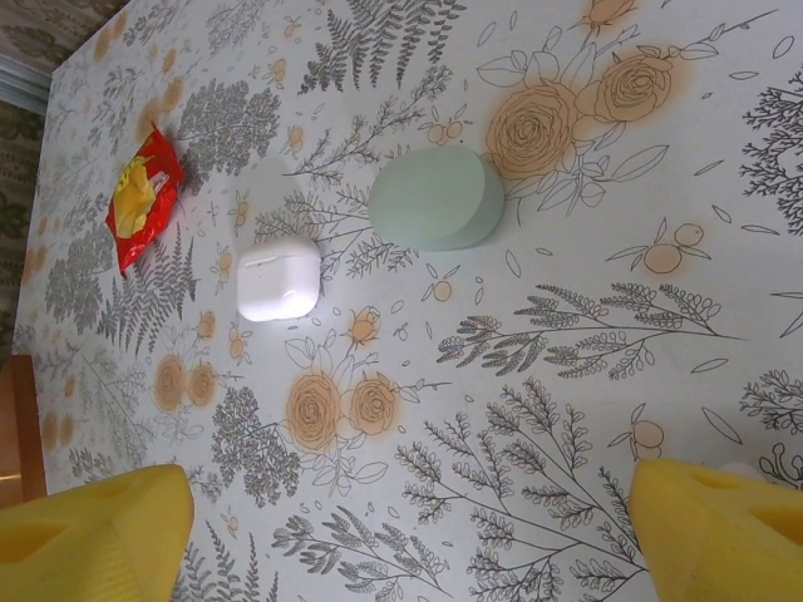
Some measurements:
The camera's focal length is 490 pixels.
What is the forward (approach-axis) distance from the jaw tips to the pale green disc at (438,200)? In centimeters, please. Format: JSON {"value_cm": 12.8}
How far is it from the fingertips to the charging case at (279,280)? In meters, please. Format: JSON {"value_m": 0.183}
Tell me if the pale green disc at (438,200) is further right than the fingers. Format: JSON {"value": true}
